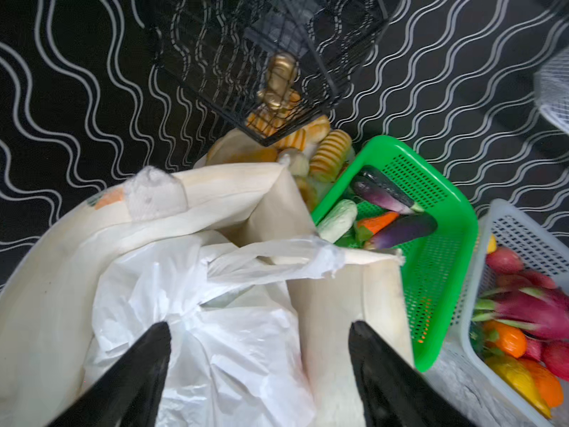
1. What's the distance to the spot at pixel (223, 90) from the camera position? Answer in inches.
About 16.3 inches
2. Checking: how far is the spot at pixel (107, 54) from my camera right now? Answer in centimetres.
About 18.5 centimetres
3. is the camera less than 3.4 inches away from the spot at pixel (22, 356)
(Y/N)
N
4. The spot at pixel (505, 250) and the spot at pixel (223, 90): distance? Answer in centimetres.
About 67.3 centimetres
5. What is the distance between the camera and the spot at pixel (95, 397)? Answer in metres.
About 0.058 metres
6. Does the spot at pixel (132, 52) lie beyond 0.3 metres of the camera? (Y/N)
N
